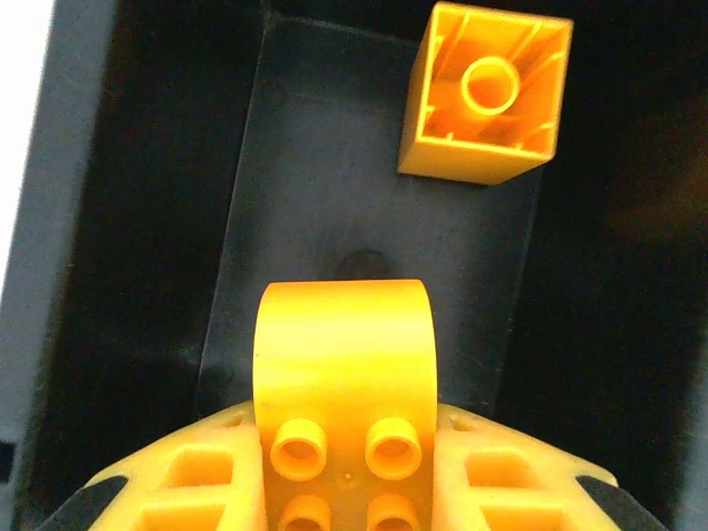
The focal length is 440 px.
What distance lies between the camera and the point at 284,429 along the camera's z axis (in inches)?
2.77

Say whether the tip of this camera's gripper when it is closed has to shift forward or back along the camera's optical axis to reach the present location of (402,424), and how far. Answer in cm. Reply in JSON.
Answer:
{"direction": "back", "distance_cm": 2.2}

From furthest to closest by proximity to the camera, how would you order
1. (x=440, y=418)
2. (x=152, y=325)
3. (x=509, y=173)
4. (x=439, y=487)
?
1. (x=509, y=173)
2. (x=152, y=325)
3. (x=440, y=418)
4. (x=439, y=487)

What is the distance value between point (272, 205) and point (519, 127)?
0.257 ft

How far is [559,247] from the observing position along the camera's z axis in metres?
0.13

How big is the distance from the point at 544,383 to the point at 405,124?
8.8cm

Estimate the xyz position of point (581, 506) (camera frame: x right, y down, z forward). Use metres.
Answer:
(0.029, 0.030, 0.054)

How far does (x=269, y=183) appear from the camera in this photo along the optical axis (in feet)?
0.47

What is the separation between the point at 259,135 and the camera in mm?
142

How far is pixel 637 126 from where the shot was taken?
0.353ft

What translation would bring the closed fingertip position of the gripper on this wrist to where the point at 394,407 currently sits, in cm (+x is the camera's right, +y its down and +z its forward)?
(0.7, -1.2, -2.1)

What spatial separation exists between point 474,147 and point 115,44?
82 mm

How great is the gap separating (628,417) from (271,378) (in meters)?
0.08

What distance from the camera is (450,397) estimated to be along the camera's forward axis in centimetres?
14.4

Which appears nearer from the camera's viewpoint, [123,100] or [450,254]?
[123,100]

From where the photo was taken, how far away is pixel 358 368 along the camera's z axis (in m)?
0.07

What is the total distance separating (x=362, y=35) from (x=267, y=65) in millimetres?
33

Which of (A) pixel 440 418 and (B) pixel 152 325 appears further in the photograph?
(B) pixel 152 325

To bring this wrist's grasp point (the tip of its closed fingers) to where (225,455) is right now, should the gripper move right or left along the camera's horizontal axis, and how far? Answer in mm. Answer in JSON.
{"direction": "left", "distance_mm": 20}

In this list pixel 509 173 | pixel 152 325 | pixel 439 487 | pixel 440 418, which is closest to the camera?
pixel 439 487

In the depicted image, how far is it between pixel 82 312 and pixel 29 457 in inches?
1.01

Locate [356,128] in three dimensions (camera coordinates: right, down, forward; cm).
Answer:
(0.3, -4.5, 14.2)

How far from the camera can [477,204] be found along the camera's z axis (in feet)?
0.47

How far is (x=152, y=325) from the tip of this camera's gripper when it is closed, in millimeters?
55

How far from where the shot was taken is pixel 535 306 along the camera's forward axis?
0.441ft

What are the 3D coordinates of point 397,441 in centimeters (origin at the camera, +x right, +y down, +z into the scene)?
(0.8, 2.8, 7.0)

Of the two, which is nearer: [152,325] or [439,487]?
[439,487]
